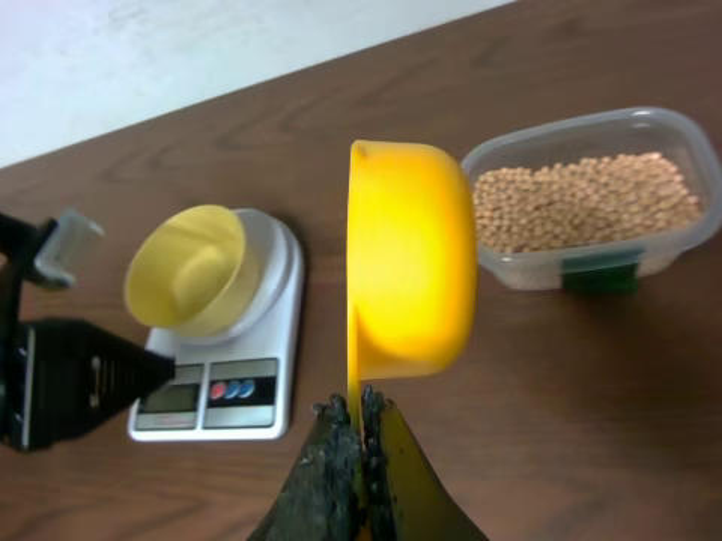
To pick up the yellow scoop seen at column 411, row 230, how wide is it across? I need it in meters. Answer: The real-world width of the yellow scoop seen at column 411, row 230 is close to 0.027m.
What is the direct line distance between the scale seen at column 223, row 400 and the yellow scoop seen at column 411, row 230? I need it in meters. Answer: The segment joining the scale seen at column 223, row 400 and the yellow scoop seen at column 411, row 230 has a length of 0.342m.
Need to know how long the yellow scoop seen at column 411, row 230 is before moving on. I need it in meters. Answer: The true length of the yellow scoop seen at column 411, row 230, not its pixel size, is 0.052m.
